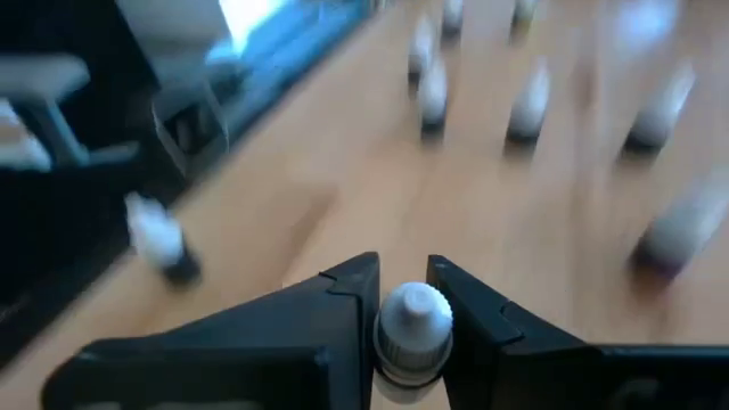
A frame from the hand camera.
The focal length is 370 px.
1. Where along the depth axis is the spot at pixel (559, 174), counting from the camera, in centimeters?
approximately 21.1cm
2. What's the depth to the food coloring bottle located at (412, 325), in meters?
approximately 0.075m
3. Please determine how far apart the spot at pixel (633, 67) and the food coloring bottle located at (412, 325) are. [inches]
approximately 12.3in
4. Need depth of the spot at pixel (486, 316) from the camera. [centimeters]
approximately 6.9cm
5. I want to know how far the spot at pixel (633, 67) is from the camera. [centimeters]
approximately 28.3cm
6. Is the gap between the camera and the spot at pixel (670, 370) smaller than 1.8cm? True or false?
false
